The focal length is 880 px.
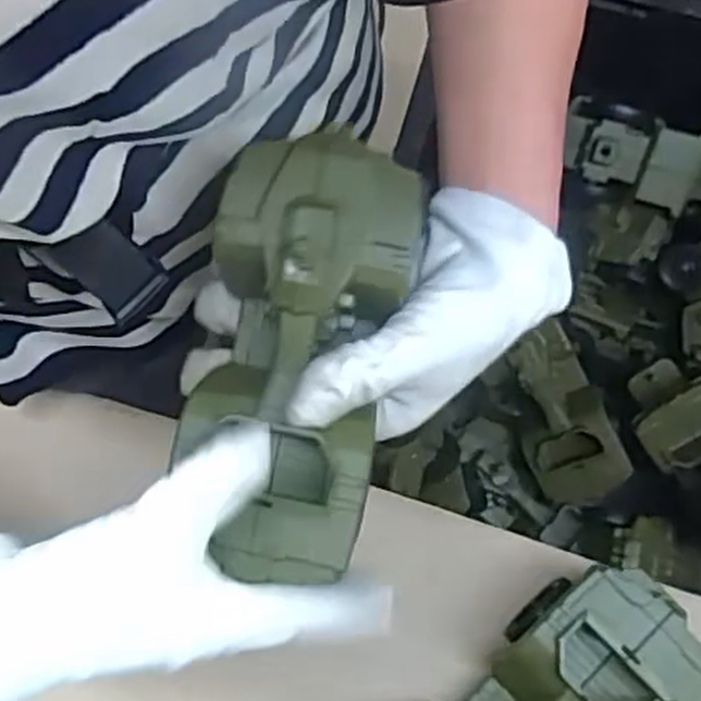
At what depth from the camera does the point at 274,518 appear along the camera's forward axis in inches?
13.40

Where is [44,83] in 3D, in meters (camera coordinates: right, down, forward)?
(-0.089, -0.077, 0.248)

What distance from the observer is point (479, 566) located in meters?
0.50

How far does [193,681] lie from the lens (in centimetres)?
48.4

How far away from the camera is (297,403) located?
0.33m

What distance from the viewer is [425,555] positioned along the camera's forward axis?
0.51 meters

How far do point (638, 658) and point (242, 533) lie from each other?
21.5cm

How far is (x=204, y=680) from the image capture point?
19.09 inches

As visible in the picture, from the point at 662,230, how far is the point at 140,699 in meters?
0.57

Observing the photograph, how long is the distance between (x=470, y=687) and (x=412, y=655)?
0.116 feet

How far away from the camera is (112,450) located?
0.50m

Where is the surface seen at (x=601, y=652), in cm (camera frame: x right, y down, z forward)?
(12.5, 15.4, 45.2)

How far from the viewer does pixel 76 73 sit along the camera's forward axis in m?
0.25

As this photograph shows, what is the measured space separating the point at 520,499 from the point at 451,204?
0.47 m

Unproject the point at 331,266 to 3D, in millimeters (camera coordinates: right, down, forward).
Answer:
(-8, -32, 333)

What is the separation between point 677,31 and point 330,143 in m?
0.49

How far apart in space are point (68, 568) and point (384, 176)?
0.19 m

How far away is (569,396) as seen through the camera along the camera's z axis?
76.9 cm
